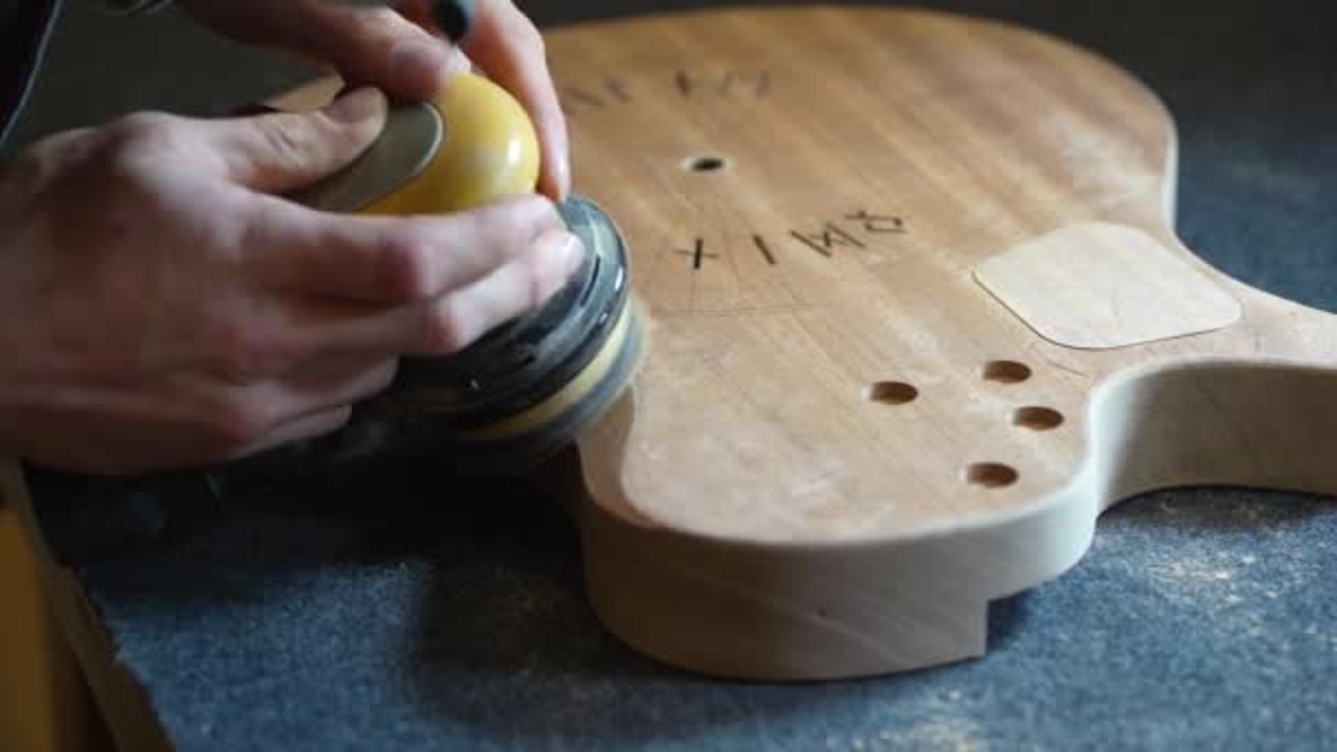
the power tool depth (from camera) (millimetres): 856
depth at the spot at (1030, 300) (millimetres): 946
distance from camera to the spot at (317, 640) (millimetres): 861
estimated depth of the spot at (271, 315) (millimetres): 802
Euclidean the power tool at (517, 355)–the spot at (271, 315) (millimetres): 95
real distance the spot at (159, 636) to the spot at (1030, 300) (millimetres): 348
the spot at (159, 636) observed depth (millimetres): 866
